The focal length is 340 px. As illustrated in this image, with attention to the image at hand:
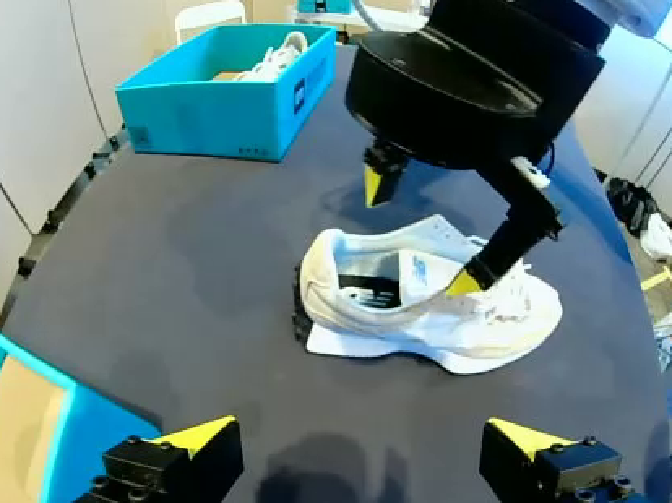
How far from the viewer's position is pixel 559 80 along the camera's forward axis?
0.097 m

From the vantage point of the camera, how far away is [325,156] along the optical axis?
540 millimetres

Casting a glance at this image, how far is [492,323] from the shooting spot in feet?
0.965

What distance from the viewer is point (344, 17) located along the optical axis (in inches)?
60.08

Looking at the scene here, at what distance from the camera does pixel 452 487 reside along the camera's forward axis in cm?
24.8

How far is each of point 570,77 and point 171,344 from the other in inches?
15.39

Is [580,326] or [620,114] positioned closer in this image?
[580,326]

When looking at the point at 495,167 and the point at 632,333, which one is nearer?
the point at 495,167

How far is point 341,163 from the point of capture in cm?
53.2

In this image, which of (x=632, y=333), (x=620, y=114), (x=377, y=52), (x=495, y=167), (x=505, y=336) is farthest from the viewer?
(x=620, y=114)

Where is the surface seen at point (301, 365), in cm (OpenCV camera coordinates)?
(-3.6, 11.2, 32.4)

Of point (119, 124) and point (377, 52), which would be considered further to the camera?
point (119, 124)

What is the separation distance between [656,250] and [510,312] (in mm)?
2276

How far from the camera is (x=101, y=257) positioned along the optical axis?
401mm

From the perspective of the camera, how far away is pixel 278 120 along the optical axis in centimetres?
47.1

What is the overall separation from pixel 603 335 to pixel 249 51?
0.911m

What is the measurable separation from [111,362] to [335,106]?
1.945 ft

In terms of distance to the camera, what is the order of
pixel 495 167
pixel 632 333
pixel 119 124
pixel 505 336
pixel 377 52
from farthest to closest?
pixel 119 124
pixel 632 333
pixel 505 336
pixel 495 167
pixel 377 52

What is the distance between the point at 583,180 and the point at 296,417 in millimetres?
709

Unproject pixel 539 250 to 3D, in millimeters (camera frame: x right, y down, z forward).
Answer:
(297, -8, 441)

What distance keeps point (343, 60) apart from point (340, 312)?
81.3cm

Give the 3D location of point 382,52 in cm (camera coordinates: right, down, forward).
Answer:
(1.4, -6.9, 10.3)

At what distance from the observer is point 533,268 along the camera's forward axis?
41.9cm
